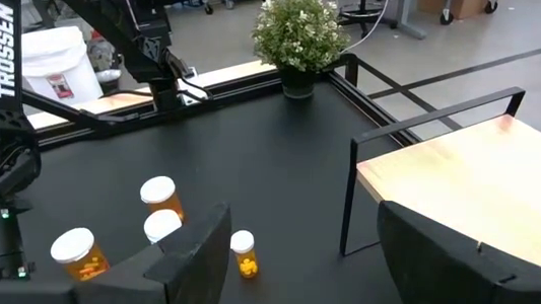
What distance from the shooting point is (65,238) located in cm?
38.7

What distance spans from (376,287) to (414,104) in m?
2.04

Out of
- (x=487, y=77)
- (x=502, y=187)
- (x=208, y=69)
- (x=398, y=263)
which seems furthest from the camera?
(x=208, y=69)

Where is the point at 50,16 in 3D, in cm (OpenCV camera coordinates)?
(-153.7, -94.4, 229.3)

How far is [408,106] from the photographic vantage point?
7.081 feet

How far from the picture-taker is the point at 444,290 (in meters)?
0.07

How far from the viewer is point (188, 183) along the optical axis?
53.6 cm

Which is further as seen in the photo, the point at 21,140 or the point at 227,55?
the point at 227,55

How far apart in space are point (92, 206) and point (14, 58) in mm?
263

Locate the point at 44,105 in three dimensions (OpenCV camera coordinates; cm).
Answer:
(-41.4, -8.4, 60.0)

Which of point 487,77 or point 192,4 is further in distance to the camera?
point 192,4

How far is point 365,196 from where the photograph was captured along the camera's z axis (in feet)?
1.58

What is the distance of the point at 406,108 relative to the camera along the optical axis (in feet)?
7.05

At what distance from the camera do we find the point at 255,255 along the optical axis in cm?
41.9

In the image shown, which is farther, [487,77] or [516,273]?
[487,77]

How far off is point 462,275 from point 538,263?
0.728ft

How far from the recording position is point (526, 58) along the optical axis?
254.0 cm

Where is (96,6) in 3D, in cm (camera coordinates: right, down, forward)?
(-24.8, -20.8, 47.1)

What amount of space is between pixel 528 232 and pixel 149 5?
4628mm

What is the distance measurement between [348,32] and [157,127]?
2.95m

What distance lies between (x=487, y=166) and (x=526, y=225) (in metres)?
0.07

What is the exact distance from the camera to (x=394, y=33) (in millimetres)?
3148

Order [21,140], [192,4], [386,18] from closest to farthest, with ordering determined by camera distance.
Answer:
[21,140] < [386,18] < [192,4]
